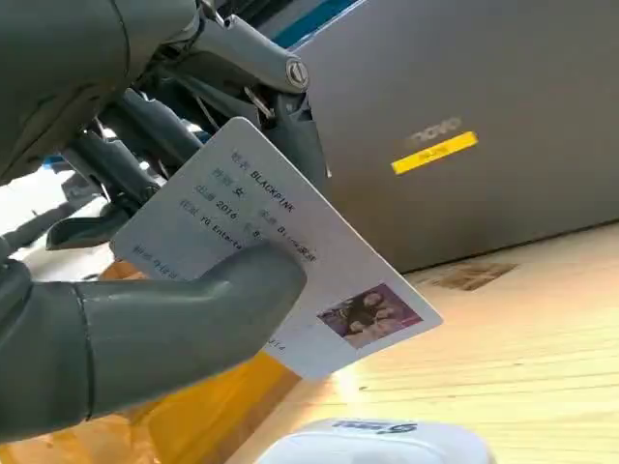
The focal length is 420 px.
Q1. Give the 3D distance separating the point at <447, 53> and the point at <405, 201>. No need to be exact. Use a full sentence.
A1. The vector from the point at <447, 53> to the point at <405, 201> has a length of 13 cm.

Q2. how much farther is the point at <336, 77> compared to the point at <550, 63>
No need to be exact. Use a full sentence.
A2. The camera's distance to the point at <336, 77> is greater than its distance to the point at <550, 63> by 6 cm.

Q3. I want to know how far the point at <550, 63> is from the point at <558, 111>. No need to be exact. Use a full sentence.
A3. In the real scene, the point at <550, 63> and the point at <558, 111> are separated by 4 cm, point to point.

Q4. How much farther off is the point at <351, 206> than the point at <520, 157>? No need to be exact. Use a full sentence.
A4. From the viewpoint, the point at <351, 206> is farther than the point at <520, 157> by approximately 8 cm.

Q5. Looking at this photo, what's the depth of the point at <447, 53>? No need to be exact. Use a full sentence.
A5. The z-distance from the camera to the point at <447, 53> is 33 cm.

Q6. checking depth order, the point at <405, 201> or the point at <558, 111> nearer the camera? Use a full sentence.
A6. Depth-wise, of the point at <405, 201> and the point at <558, 111>, the nearer is the point at <558, 111>.

